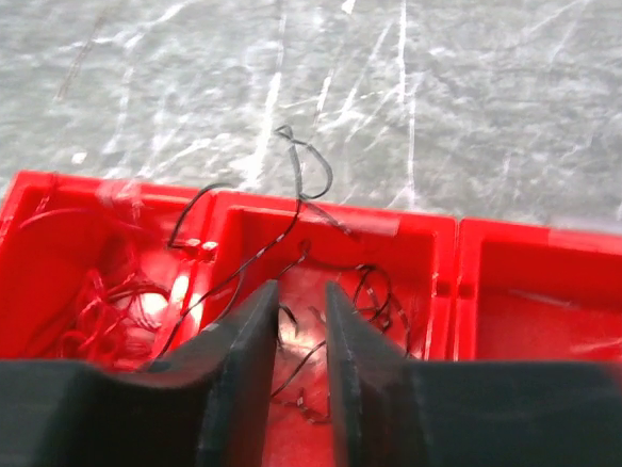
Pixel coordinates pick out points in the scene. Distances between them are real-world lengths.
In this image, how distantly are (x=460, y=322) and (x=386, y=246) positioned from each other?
0.050 m

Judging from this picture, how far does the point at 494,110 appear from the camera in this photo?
298 mm

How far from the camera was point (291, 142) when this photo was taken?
311 millimetres

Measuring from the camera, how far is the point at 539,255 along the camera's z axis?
0.633 ft

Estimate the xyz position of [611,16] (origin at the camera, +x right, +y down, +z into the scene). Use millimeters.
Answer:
(227, -163, 312)

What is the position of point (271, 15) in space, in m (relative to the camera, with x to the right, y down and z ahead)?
(-0.034, -0.185, 0.357)

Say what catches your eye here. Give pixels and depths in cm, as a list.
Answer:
- red tray [542,229]: 18.6 cm

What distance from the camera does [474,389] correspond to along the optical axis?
0.126ft

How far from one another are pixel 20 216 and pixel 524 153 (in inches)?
12.36

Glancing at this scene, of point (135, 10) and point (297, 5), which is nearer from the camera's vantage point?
point (297, 5)

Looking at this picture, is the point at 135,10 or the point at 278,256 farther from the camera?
the point at 135,10

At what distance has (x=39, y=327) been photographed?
0.252m

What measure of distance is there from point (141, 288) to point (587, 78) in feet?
1.142

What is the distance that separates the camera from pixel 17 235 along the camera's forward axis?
230 millimetres

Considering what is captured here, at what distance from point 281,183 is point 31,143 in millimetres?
217

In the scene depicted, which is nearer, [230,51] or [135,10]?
[230,51]

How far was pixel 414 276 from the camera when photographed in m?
0.229

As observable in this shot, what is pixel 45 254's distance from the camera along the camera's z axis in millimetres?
251
